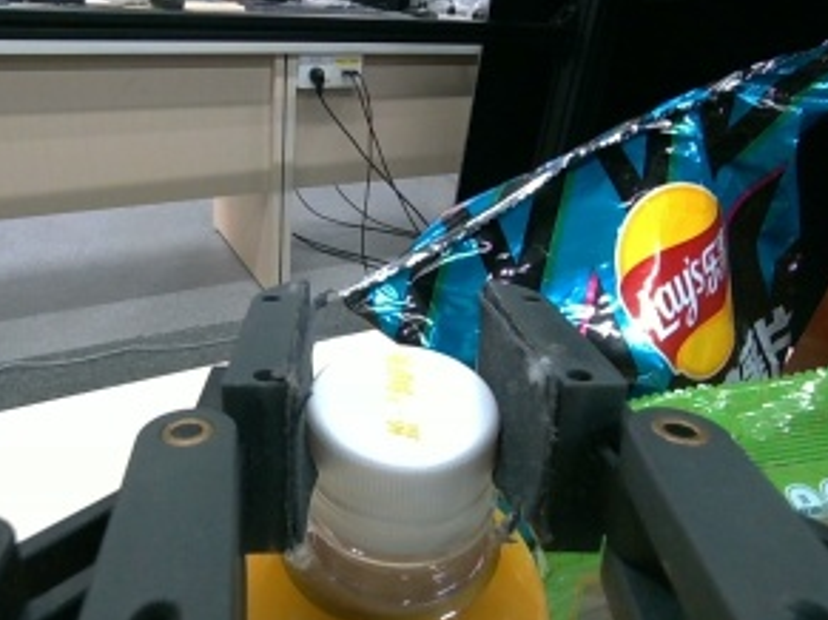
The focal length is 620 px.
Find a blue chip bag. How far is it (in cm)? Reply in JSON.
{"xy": [647, 228], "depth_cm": 17.7}
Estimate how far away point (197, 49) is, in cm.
145.3
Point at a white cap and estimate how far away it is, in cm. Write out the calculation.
Position in the image: (402, 408)
Edge pixels: (402, 348), (402, 556)
Span in the image = 556 - 348 = 208 px
True span ~ 3.1 cm
Distance = focal length * true span / span in the image = 620 * 3.1 / 208 = 9.2 cm
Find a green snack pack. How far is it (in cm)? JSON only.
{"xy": [826, 428], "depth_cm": 15.9}
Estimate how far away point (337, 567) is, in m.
0.086
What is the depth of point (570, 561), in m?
0.136
